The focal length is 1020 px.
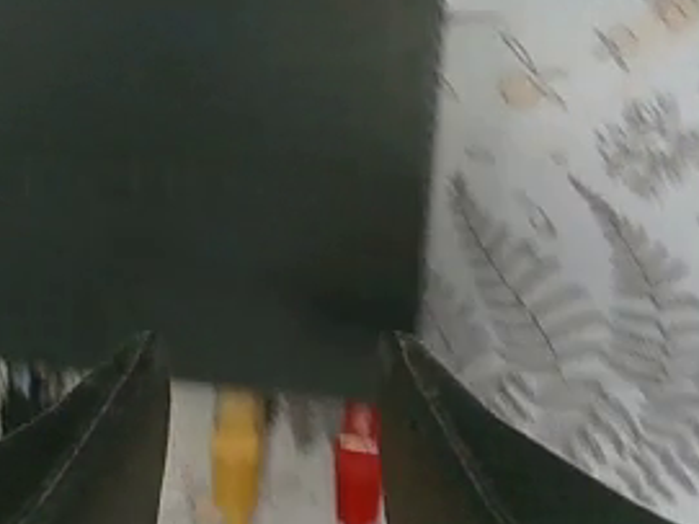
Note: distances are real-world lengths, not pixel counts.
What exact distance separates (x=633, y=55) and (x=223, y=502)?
0.500 ft

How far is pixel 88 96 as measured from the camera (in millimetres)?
247

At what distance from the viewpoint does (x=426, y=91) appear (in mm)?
235

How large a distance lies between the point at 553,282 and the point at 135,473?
6.45 inches

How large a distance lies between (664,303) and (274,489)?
0.368 ft

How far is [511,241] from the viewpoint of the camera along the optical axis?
260 millimetres

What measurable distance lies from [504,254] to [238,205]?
69 millimetres

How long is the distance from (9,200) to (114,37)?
50mm

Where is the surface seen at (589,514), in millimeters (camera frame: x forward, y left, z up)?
(85, -19, -21)

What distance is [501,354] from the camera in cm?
26.3

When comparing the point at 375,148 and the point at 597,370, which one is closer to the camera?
the point at 375,148

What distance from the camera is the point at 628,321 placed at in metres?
0.258

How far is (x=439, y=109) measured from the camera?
10.22 inches

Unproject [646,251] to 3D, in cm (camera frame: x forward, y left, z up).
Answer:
(25.6, -7.3, 0.3)

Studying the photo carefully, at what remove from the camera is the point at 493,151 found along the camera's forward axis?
0.259 meters

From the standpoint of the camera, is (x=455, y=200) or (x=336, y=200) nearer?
(x=336, y=200)

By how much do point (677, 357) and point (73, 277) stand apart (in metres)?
0.152

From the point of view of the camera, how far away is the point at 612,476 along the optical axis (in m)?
0.262

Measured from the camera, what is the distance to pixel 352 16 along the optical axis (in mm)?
236

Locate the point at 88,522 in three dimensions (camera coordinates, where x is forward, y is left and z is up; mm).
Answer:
(90, 23, -23)
